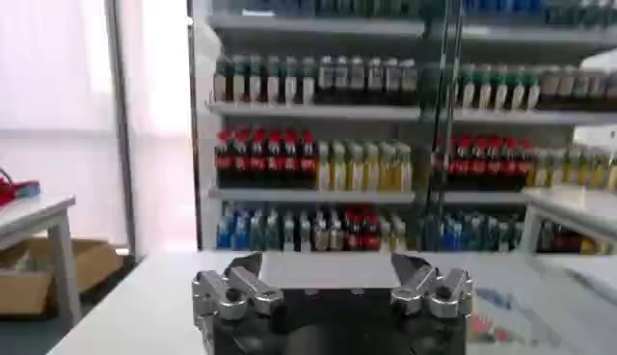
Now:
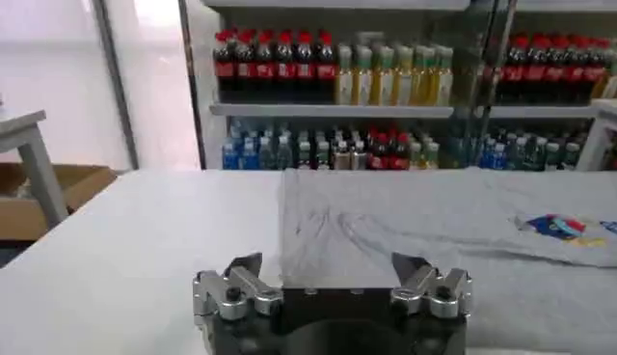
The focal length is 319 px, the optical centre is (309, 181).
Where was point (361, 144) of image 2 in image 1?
[338, 223]
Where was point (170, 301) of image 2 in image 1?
[190, 337]
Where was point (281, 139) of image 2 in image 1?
[269, 219]
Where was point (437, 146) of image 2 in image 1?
[404, 225]
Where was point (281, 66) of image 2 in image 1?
[271, 159]
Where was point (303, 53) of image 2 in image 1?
[289, 149]
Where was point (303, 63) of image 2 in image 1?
[289, 157]
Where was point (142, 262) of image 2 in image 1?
[170, 315]
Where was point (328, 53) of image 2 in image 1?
[309, 149]
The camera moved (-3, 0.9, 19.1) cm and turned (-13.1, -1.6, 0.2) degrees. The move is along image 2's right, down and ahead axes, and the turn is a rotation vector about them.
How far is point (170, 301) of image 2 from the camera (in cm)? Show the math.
Same point in image 1: (190, 337)
Lens distortion: small
Corrected for the turn = (190, 337) rotated by (13.1, 1.6, -0.2) degrees = (209, 254)
Parallax in y = 254 - 301 = -47 px
Pixels from centre = 254 - 181 = 73 px
Depth = (focal length × move down - pixels from centre × move ahead) / parallax = (319 × 0.9 - 73 × 19.1) / (-47) = (287.1 - 1394.3) / (-47) = -1107.2 / (-47) = 23.6 cm
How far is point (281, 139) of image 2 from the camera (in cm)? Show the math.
Same point in image 1: (269, 219)
Lens distortion: small
Corrected for the turn = (269, 219) rotated by (13.1, 1.6, -0.2) degrees = (278, 146)
Parallax in y = 146 - 139 = 7 px, too small to triangulate
Depth by eye ≈ 121.6 cm
